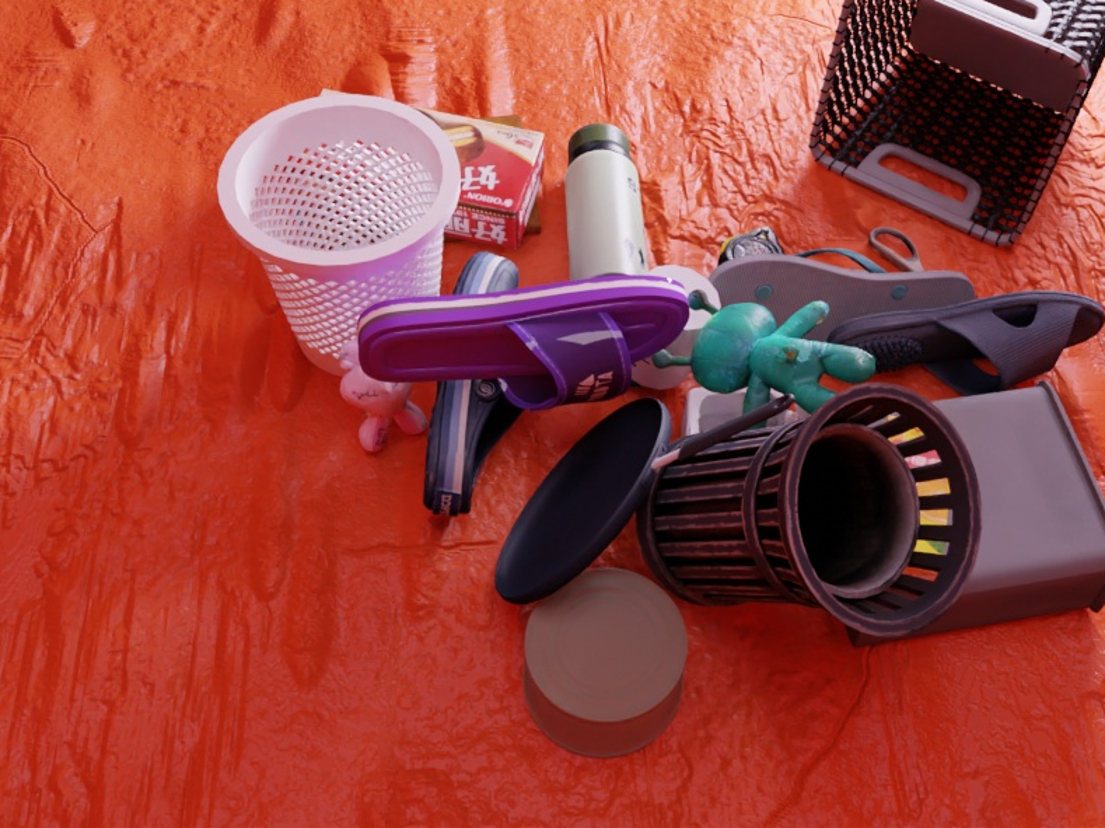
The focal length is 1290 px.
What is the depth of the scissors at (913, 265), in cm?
130.0
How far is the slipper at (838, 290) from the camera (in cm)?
124.2
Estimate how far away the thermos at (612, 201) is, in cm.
127.2
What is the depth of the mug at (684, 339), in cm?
117.3
